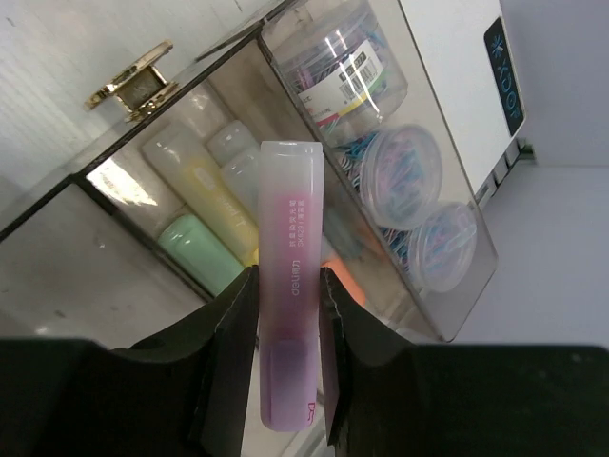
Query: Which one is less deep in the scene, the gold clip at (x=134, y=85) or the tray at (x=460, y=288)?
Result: the gold clip
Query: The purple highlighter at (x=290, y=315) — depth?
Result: 141 mm
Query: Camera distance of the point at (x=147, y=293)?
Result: 187 mm
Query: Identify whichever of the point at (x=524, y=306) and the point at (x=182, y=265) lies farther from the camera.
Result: the point at (x=524, y=306)
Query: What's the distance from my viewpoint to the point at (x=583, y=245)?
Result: 339 mm
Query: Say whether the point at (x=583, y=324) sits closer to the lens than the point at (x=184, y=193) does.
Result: no
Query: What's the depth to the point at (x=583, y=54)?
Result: 323 mm
